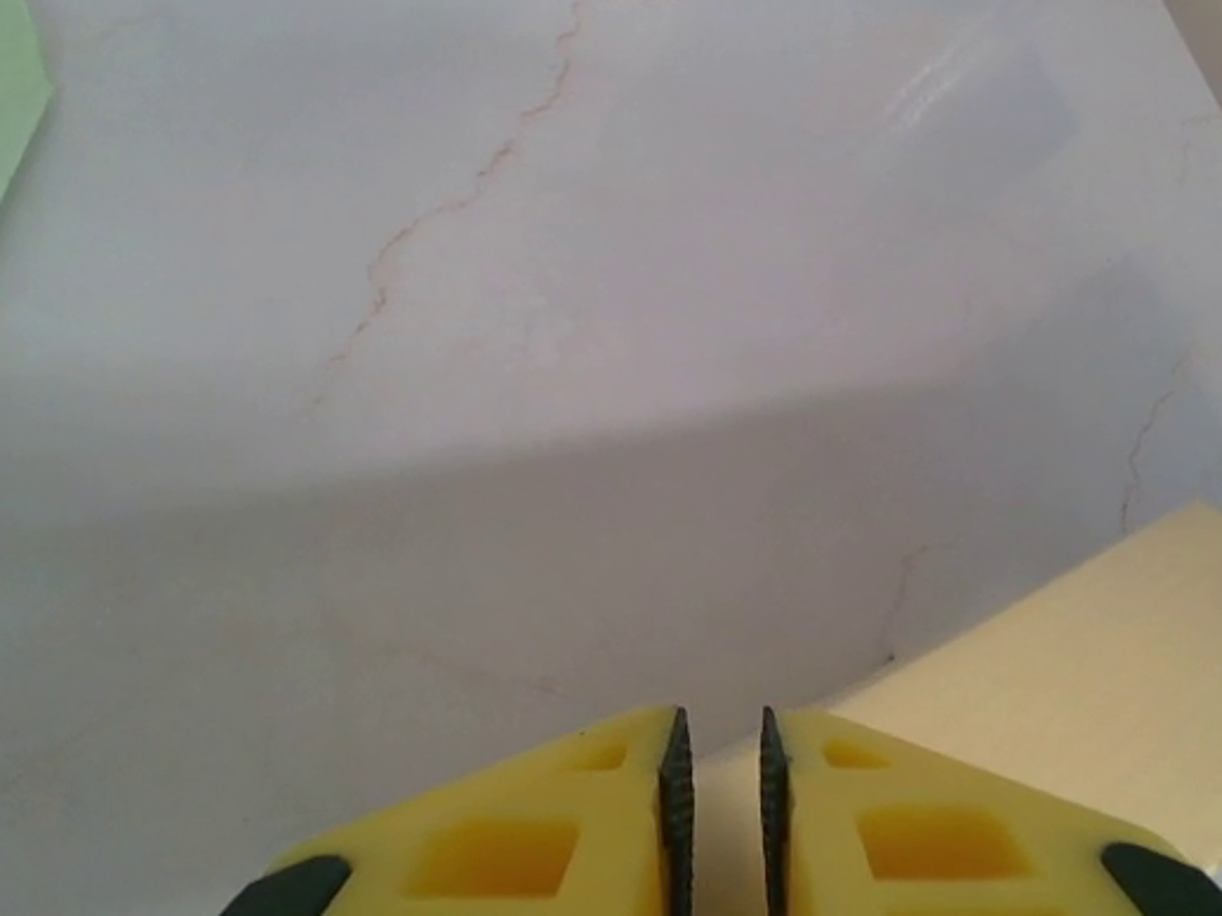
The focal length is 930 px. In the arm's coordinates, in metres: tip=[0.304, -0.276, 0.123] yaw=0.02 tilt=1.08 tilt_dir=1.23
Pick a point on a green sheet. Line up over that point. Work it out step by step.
Green sheet: at (3, 88)
Spot straight below the gripper: (406, 844)
Offset right in the picture ≈ -0.107 m
Offset up in the picture ≈ 0.139 m
Picture right, in the arm's axes = (cos(yaw), sin(yaw)) = (cos(0.02), sin(0.02)) = (1.000, 0.020)
Picture up, in the arm's axes = (-sin(yaw), cos(yaw)) = (-0.020, 1.000)
Move = offset right * picture right + offset up * picture up = -0.107 * (1.000, 0.020) + 0.139 * (-0.020, 1.000) = (-0.110, 0.137) m
New position = tip + move = (0.304, -0.276) + (-0.110, 0.137) = (0.194, -0.139) m
Length of the move = sqrt((-0.110)^2 + 0.137^2) = 0.176 m
Lined up to begin with (within 0.02 m)? 0.176 >= 0.02, so no
